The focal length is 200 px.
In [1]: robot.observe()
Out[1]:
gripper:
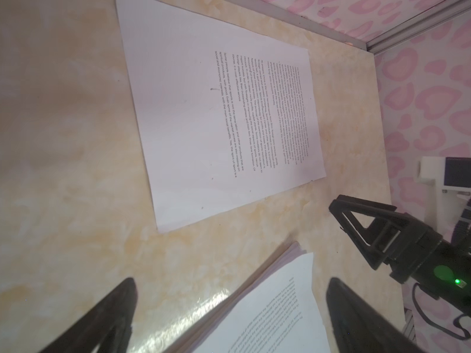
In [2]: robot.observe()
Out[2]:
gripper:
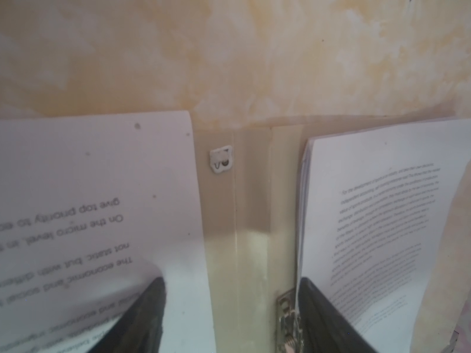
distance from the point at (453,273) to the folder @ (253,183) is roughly 43.4 cm
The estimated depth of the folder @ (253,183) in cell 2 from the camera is 10.7 cm.
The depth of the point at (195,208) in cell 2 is 9.4 cm.
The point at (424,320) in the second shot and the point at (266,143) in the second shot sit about 41.0 cm from each other.
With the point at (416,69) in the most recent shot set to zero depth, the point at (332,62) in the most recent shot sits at -3.8 cm.
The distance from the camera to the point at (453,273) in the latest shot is 32.9 cm.
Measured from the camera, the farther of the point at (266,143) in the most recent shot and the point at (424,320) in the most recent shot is the point at (424,320) in the most recent shot.
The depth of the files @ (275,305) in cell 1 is 27.4 cm.
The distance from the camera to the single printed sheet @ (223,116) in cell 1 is 23.9 cm.
